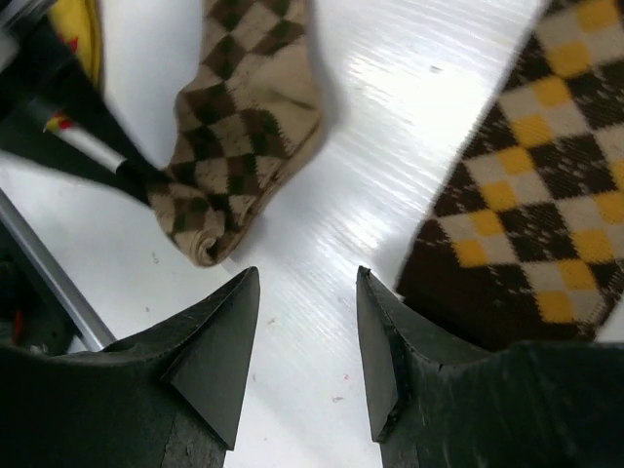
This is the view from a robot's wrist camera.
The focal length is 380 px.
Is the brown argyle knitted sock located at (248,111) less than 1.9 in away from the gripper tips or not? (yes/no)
No.
